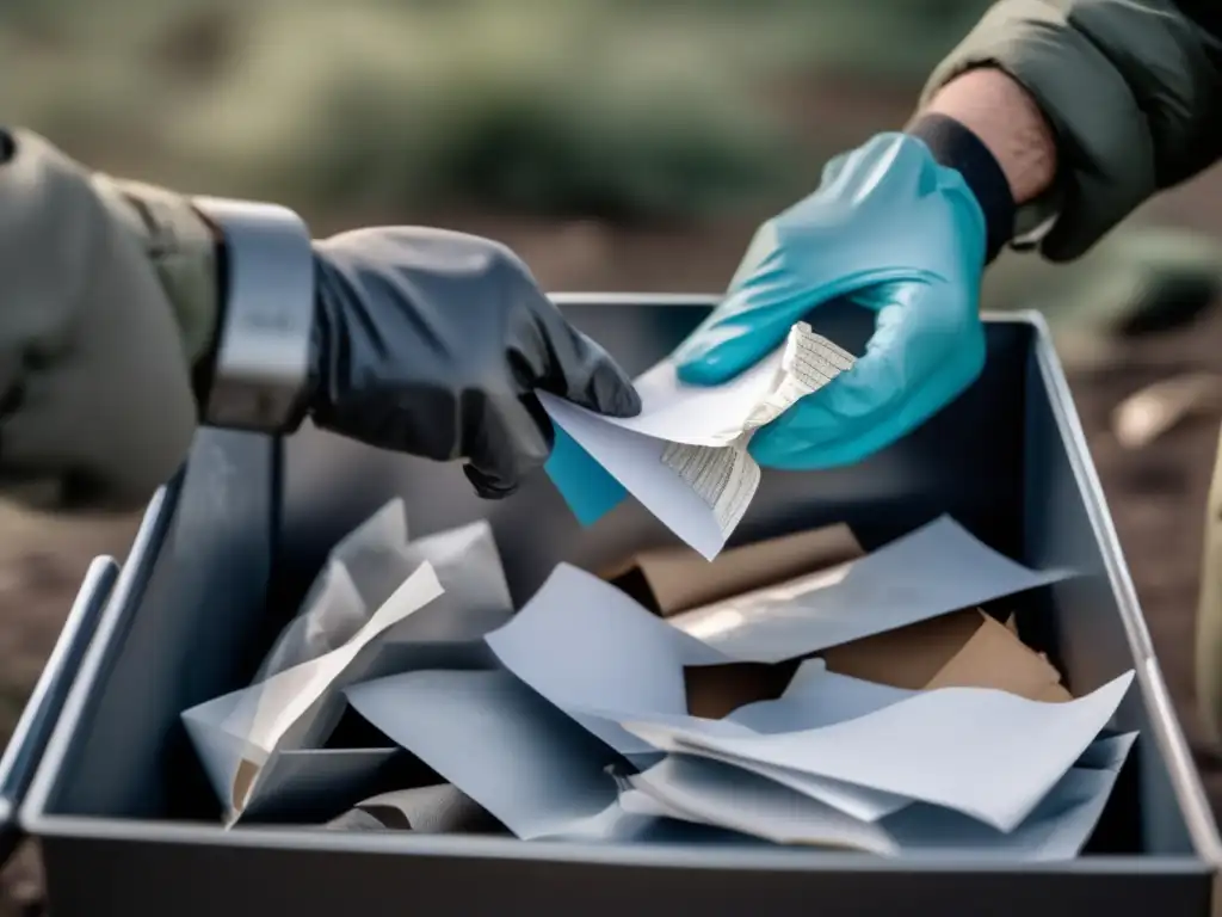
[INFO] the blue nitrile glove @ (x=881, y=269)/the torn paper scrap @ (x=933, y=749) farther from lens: the blue nitrile glove
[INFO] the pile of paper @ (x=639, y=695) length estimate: 436 millimetres
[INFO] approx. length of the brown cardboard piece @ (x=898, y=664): 174 millimetres
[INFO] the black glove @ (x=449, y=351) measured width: 101 millimetres
